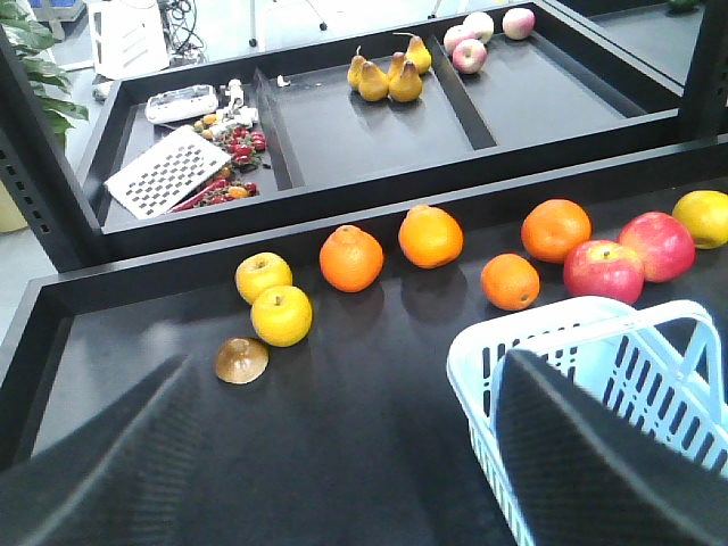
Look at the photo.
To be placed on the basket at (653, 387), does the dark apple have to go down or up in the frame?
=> Down
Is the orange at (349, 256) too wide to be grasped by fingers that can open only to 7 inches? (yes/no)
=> No
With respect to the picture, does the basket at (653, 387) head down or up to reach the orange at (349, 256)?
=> Up
